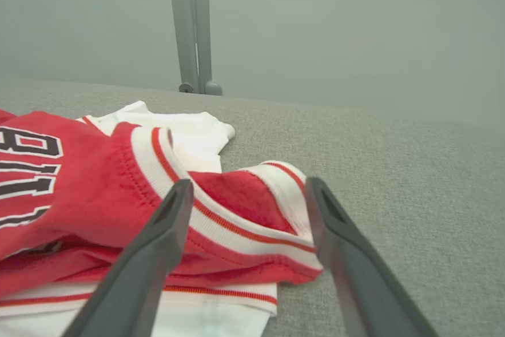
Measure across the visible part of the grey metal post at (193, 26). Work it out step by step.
Real span ≈ 7.4 cm
Edges: (174, 29), (210, 25)
Span in pixels = √((210 - 174)² + (29 - 25)²) = 36 px
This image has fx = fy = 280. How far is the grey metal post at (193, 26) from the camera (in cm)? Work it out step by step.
Distance = focal length × real span / span in pixels = 280 × 7.4 / 36 = 57.6 cm
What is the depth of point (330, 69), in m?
0.570
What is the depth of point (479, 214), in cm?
21.2
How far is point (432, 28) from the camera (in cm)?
47.8
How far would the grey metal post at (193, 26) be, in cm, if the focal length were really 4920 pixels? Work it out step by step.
Distance = focal length × real span / span in pixels = 4920 × 7.4 / 36 = 1011.3 cm
